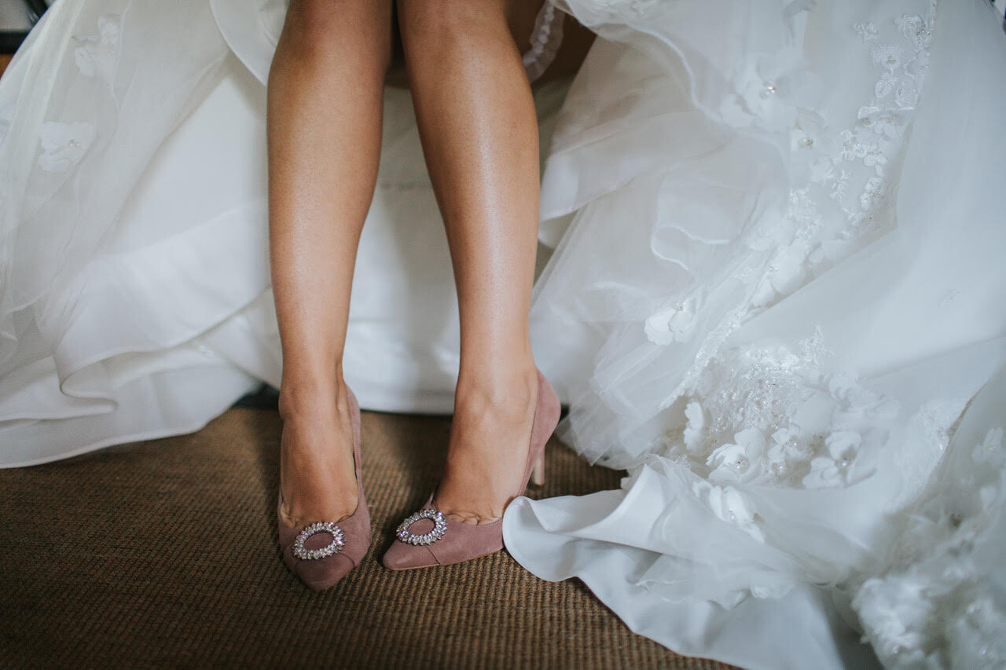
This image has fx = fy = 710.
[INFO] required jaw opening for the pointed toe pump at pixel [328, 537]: 84 mm.
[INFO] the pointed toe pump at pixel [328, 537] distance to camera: 609 mm.
